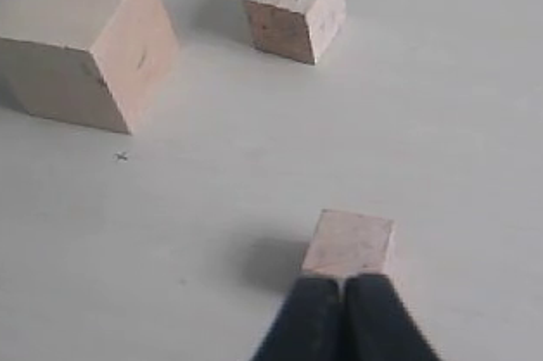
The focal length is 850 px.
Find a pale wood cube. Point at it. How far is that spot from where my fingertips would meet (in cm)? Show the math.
Where the fingertips would meet: at (342, 342), depth ≈ 12.0 cm
Pale wood cube: at (82, 45), depth ≈ 49.7 cm
Forward = object depth - fingertip depth = 49.7 - 12.0 = 37.7 cm
Right of the fingertips ≈ -14.7 cm
Down from the fingertips ≈ -6.7 cm
Straight-line distance = √(forward² + right² + down²) = √(37.7² + (-14.7)² + (-6.7)²) = 41.0 cm
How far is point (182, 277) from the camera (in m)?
0.483
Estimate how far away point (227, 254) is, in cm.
48.8
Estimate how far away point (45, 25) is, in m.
0.512
